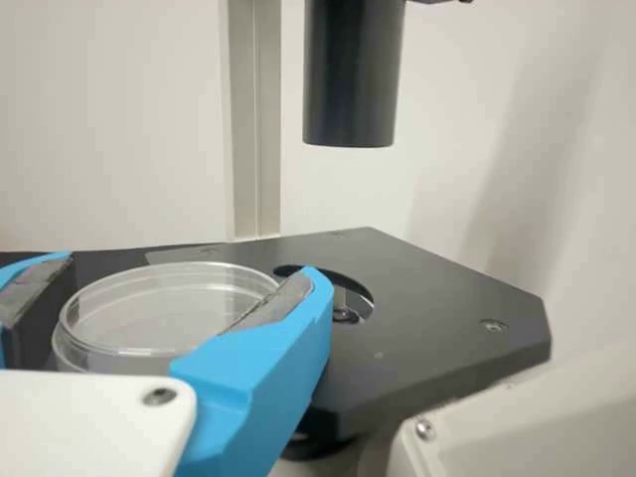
Q: Compare the depth of pixel <61, 190> and pixel <635, 54>. Which is farther?
A: Pixel <61, 190>
Q: Is pixel <553, 215> less than 200 mm out from the lens?
A: No
Q: Is pixel <449, 138> in excess of 700 mm from the lens?
A: No
Q: Depth to pixel <3, 56>, please.
A: 671 mm
Q: How far away does pixel <431, 71> sit from the point where this was shot?
A: 394 mm
Q: Check whether the distance from the camera to pixel <13, 154> exceeds 2000 mm.
A: No
